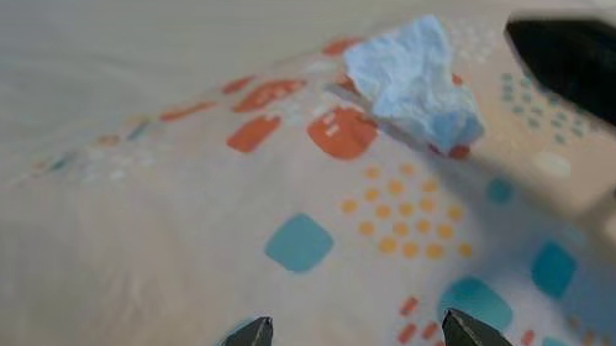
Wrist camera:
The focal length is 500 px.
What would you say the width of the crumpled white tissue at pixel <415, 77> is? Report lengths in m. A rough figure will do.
0.04m

